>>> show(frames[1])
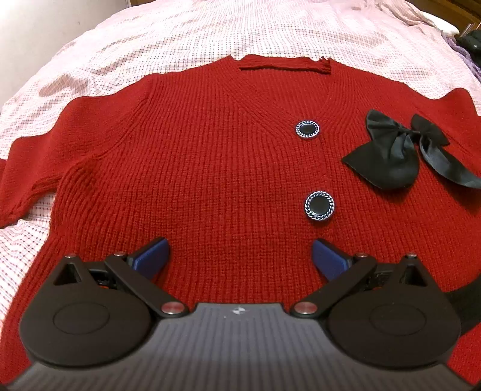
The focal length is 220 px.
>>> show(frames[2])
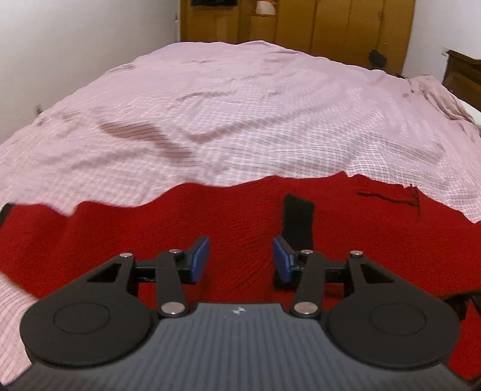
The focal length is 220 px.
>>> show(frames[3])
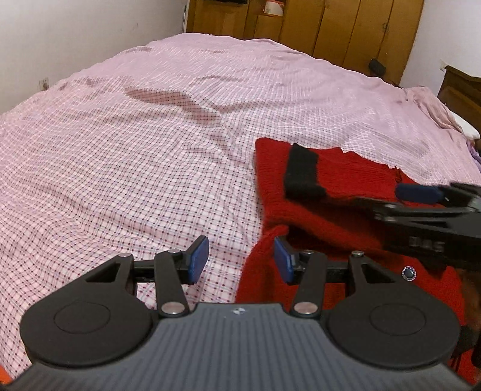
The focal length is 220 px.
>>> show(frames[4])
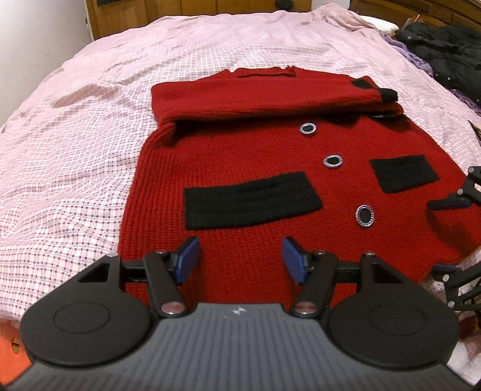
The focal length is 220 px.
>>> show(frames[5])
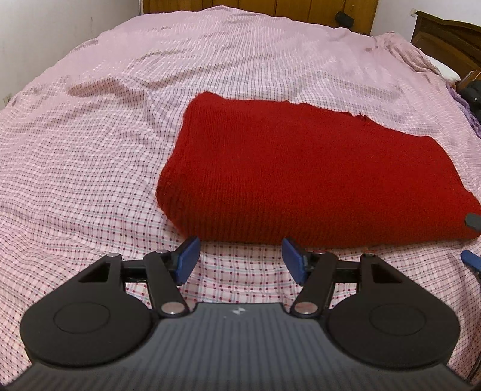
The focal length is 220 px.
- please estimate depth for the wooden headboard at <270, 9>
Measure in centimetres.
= 193.2
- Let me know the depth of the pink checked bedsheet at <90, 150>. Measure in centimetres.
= 25.0
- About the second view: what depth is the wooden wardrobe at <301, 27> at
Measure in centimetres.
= 198.5
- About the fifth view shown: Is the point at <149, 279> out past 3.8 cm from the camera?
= yep
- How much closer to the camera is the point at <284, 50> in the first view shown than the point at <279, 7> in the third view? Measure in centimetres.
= 175.5
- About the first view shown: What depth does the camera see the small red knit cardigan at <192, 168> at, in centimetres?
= 17.4
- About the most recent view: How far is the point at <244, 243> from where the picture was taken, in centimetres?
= 18.5
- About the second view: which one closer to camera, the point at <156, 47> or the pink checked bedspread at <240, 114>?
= pink checked bedspread at <240, 114>
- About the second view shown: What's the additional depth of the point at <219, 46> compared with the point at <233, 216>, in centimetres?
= 83.0
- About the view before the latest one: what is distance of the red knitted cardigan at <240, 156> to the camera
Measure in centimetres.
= 25.5
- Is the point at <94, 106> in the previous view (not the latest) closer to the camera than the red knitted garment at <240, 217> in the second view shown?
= nope
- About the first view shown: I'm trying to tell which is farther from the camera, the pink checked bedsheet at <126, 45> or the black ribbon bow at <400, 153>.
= pink checked bedsheet
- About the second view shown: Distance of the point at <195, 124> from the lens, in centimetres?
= 37.5
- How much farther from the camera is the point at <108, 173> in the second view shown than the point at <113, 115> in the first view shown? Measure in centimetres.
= 6.7
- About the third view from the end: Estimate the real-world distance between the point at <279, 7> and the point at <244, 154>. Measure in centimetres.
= 282.6
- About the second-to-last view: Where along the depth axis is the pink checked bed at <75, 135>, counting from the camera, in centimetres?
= 31.0
